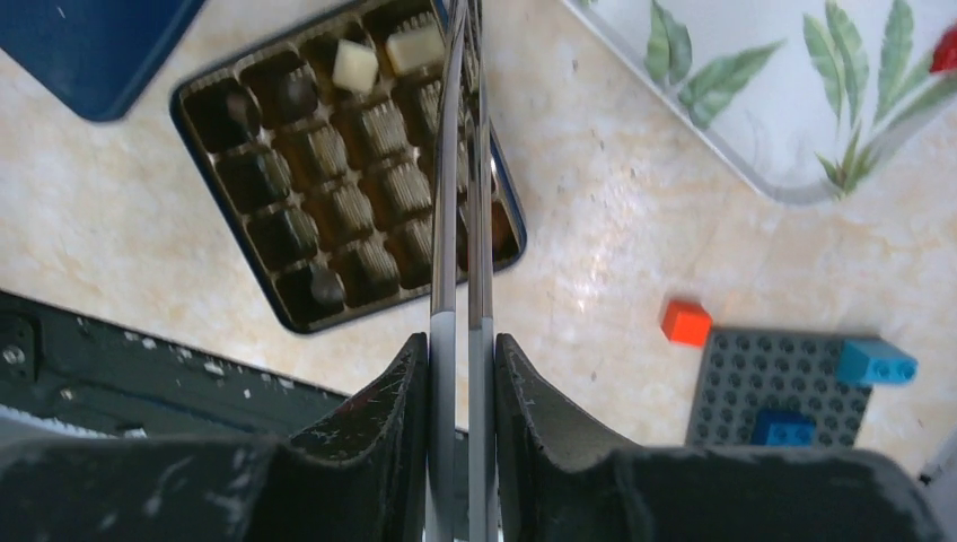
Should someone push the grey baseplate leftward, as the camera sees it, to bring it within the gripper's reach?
Yes
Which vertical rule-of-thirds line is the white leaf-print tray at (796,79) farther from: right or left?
Left
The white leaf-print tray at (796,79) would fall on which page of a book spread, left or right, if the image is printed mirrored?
Left
